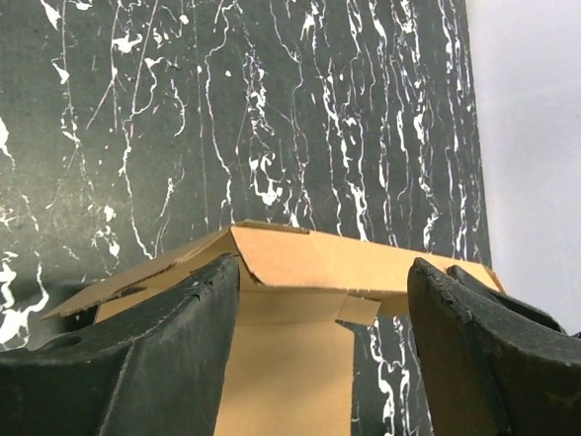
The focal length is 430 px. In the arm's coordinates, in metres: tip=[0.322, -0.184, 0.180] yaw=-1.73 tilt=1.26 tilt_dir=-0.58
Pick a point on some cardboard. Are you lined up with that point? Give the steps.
Cardboard: at (319, 278)
Where the gripper would land if lowered straight down: (275, 268)
Offset right in the image: about 0.024 m
Offset up in the image: about -0.002 m
Image right, in the arm's axes = (cos(yaw), sin(yaw)) = (cos(-1.73), sin(-1.73)) = (-0.159, -0.987)
Image up, in the arm's axes = (-sin(yaw), cos(yaw)) = (0.987, -0.159)
Move = offset right * image right + offset up * image up = 0.024 * (-0.159, -0.987) + (-0.002) * (0.987, -0.159) = (-0.006, -0.023) m
Target = tip + move = (0.322, -0.184) + (-0.006, -0.023) = (0.316, -0.207) m
Length of the move = sqrt((-0.006)^2 + (-0.023)^2) = 0.024 m
Lined up (within 0.02 m)? 0.024 >= 0.02, so no
